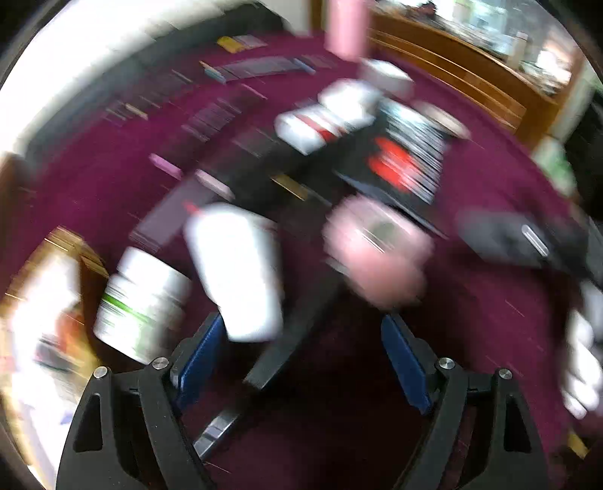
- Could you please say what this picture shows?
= It shows a gripper with black and blue fingers reaching over a crowded surface covered with small everyday items.
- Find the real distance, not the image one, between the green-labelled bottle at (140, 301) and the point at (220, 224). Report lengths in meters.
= 0.060
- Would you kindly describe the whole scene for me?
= Many small items, including dark pen-like sticks, white containers and a soft-looking pink object, are spread over a dark purple cloth. Two black gripper fingers with blue parts come in from the bottom of the view. Much of the picture is blurry, and a gold-framed object sits at the left edge.
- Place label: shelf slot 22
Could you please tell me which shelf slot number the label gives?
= The label gives shelf slot 22.
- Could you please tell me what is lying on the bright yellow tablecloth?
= The cloth is actually dark purple rather than bright yellow, and it has many small items such as pens and little bottles on it.
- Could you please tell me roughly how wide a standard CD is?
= A standard CD is about 12 centimetres across.
